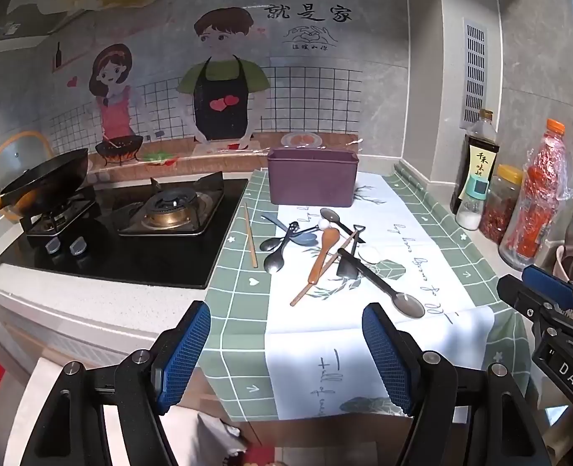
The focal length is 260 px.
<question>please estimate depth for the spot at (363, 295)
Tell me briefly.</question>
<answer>The depth of the spot at (363, 295) is 13.1 in.</answer>
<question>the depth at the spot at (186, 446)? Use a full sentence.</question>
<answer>The spot at (186, 446) lies at roughly 14.7 in from the camera.</answer>
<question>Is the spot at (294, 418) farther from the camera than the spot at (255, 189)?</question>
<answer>no</answer>
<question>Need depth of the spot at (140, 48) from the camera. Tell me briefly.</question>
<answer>The spot at (140, 48) sits 21.4 in from the camera.</answer>
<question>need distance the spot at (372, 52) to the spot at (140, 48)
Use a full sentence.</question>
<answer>A string stretched from the spot at (372, 52) to the spot at (140, 48) would measure 27.3 in.</answer>
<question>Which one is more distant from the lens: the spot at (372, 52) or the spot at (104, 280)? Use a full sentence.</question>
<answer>Checking the spot at (372, 52) against the spot at (104, 280), the farther from the camera turns out to be the spot at (372, 52).</answer>
